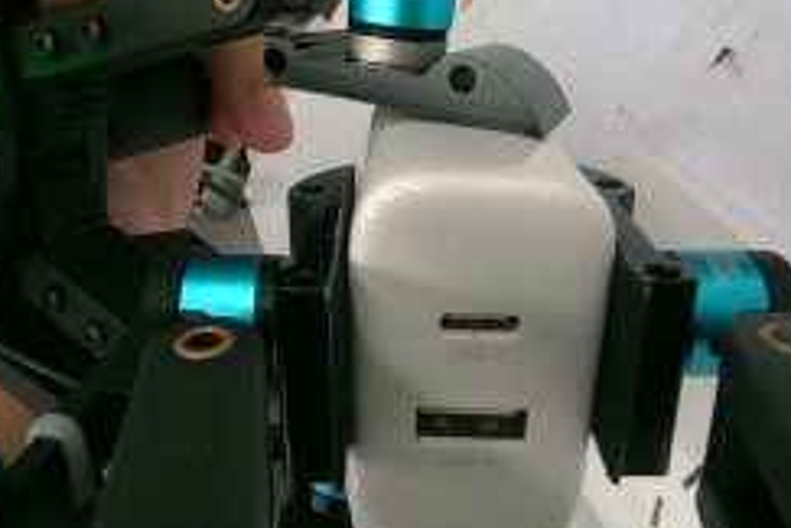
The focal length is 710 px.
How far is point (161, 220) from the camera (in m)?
0.21
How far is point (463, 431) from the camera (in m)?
0.09
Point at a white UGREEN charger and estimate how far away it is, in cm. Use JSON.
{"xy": [483, 226], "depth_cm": 7.8}
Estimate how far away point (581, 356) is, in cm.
8.3
